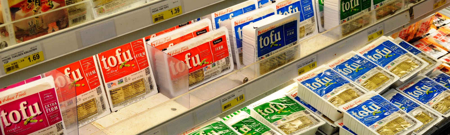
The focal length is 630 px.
Measure the yellow price tag at pixel column 24, row 62 for me, longest side. Roughly is fine.
=> 6cm
